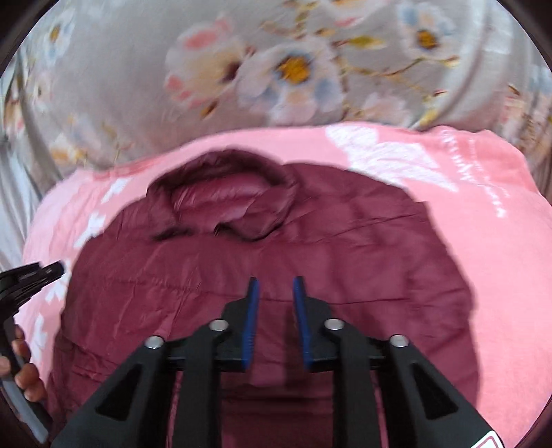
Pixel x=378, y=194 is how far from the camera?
9.5 inches.
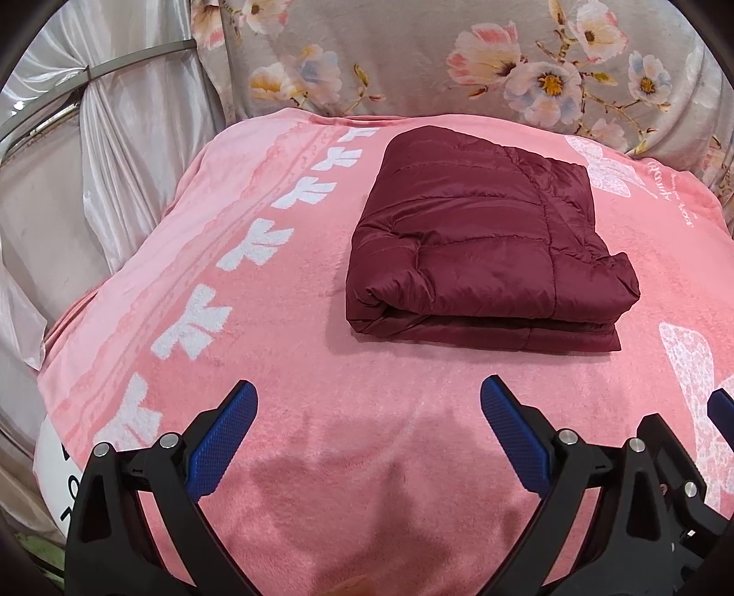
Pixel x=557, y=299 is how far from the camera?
6.5 inches.
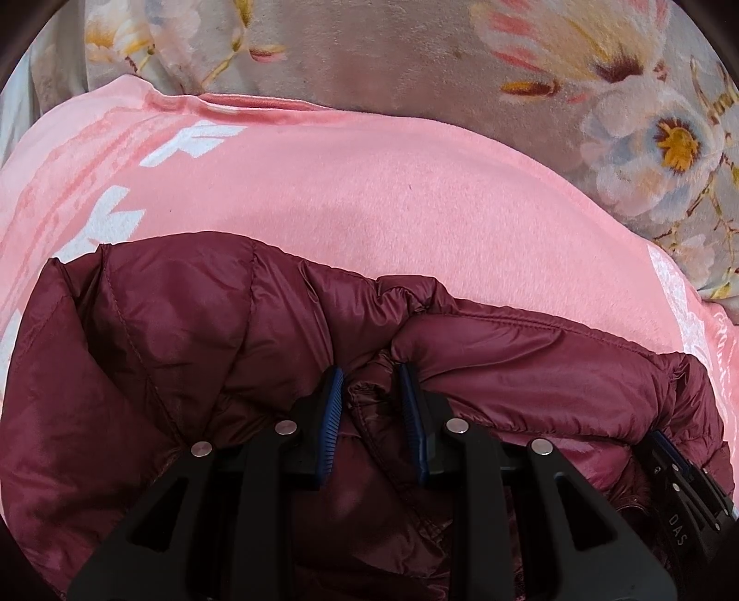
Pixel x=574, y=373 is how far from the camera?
3.9 inches.
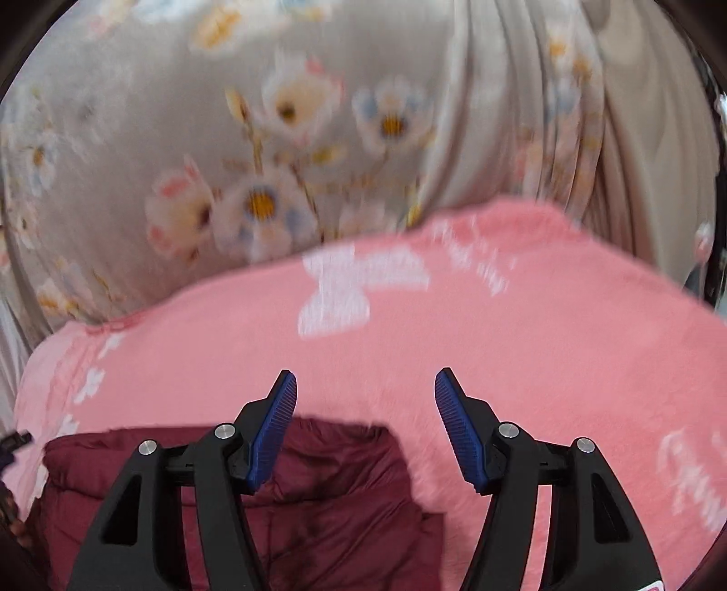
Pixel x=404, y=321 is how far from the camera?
13.7 inches.
